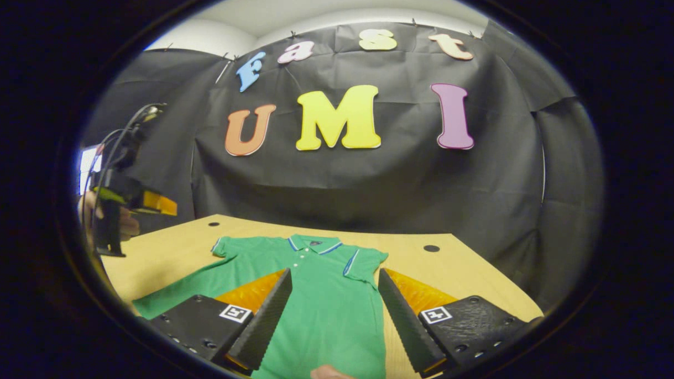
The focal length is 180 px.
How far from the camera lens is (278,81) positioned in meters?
0.744

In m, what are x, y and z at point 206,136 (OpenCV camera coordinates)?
(-0.785, -0.372, 0.808)

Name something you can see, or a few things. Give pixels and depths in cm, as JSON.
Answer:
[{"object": "shirt", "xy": [320, 267], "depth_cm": 39.8}]

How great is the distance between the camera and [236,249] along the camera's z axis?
443mm

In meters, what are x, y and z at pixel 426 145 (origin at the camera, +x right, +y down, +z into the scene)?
(0.325, -0.184, 0.570)

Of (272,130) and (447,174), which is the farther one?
(272,130)

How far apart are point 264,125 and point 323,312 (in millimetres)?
856

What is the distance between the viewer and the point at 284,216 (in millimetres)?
763

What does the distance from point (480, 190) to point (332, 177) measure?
1.948 ft

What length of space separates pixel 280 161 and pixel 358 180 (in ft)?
1.137

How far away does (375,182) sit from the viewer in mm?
644

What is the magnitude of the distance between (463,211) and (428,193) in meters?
0.172

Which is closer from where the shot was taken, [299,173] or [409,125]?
[409,125]

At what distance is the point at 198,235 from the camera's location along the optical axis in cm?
51.2

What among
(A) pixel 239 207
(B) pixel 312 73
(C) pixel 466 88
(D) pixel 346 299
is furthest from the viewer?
(A) pixel 239 207

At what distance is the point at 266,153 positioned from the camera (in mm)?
749

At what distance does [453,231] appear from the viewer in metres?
0.583

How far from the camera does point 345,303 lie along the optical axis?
265 mm
